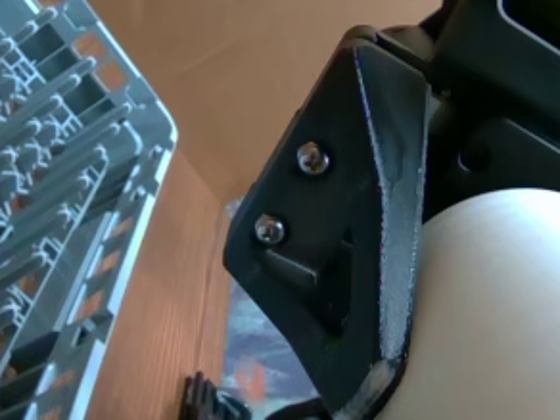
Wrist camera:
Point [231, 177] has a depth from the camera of 96.0 cm.
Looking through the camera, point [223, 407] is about 62.4 cm away.
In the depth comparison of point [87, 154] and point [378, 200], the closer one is point [378, 200].
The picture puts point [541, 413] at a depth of 6.2 cm.
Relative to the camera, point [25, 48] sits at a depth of 62.7 cm.
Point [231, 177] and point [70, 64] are 36.0 cm apart.
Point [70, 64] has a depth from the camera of 64.2 cm.
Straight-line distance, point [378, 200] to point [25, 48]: 60.3 cm.
